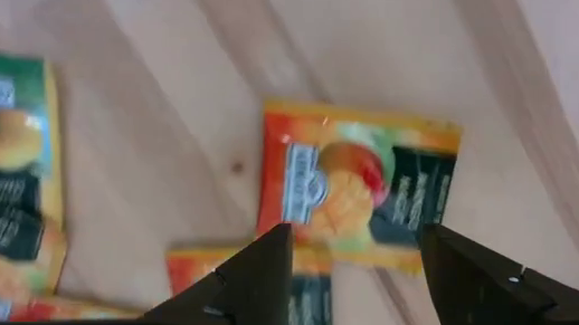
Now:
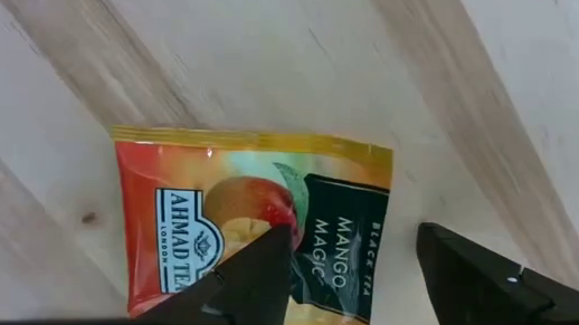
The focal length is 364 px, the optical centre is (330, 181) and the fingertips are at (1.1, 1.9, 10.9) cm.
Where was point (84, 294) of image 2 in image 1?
[223, 223]
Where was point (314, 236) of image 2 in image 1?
[399, 188]
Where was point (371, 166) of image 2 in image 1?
[444, 139]
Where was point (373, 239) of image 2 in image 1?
[444, 190]
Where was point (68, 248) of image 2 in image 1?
[217, 185]
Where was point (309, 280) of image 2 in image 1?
[391, 224]
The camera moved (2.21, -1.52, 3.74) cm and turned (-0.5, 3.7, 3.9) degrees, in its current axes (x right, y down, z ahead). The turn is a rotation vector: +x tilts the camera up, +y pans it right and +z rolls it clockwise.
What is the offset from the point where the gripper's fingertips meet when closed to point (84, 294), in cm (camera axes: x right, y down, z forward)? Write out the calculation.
Same point in image 1: (223, 223)
Lens distortion: small
Corrected for the turn = (223, 223) rotated by (0.5, -3.7, -3.9) degrees = (200, 229)
Disparity in x = 200 − 84 = 116 px
Pixels from centre = 200 − 330 = -130 px
Depth = (focal length × move right − pixels from centre × move ahead) ÷ disparity = (364 × 2.21 − (-130) × 3.74) ÷ 116 = (804.44 − (-486.2)) ÷ 116 = 1290.64 ÷ 116 = 11.1 cm
Right of the camera = (x − centre x) × depth ÷ focal length = (84 − 330) × 11.1 ÷ 364 = -7.5 cm
Down from the camera = (y − centre y) × depth ÷ focal length = (294 − 181) × 11.1 ÷ 364 = 3.4 cm
From the fingertips = (right, down, depth) − fingertips = (-7.5, 3.4, 11.1) − (1.1, 1.9, 10.9) = (-8.6, 1.5, 0.2) cm
Between the fingers? no
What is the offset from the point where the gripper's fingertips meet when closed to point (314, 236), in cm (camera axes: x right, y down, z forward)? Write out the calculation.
Same point in image 1: (399, 188)
Lens distortion: small
Corrected for the turn = (399, 188) rotated by (0.5, -3.7, -3.9) degrees = (375, 181)
Disparity in x = 375 − 314 = 61 px
Pixels from centre = 375 − 330 = 45 px
Depth = (focal length × move right − pixels from centre × move ahead) ÷ disparity = (364 × 2.21 − 45 × 3.74) ÷ 61 = (804.44 − 168.3) ÷ 61 = 636.14 ÷ 61 = 10.4 cm
Right of the camera = (x − centre x) × depth ÷ focal length = (314 − 330) × 10.4 ÷ 364 = -0.5 cm
Down from the camera = (y − centre y) × depth ÷ focal length = (236 − 181) × 10.4 ÷ 364 = 1.6 cm
From the fingertips = (right, down, depth) − fingertips = (-0.5, 1.6, 10.4) − (1.1, 1.9, 10.9) = (-1.6, -0.3, -0.5) cm
Between the fingers? yes
